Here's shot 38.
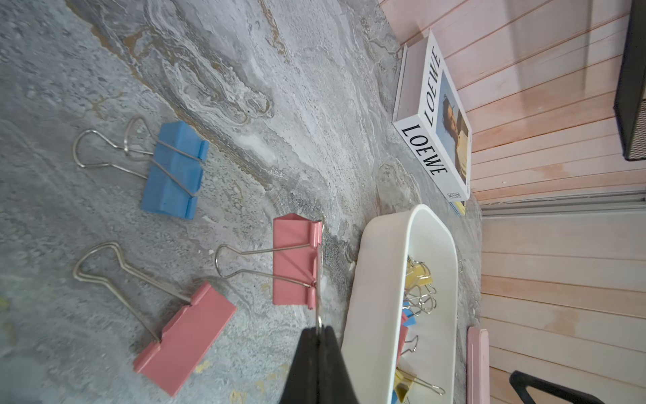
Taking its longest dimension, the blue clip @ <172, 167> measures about 50 millimeters.
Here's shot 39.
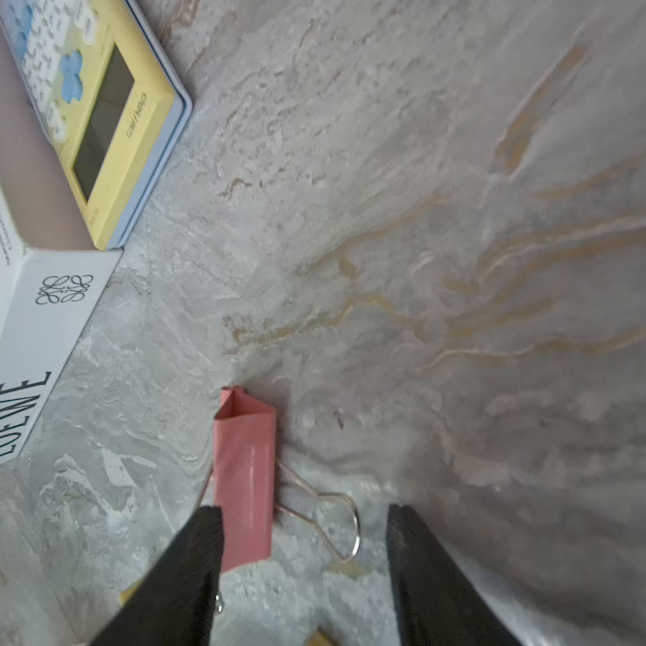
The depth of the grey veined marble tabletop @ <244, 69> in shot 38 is 182 millimeters.
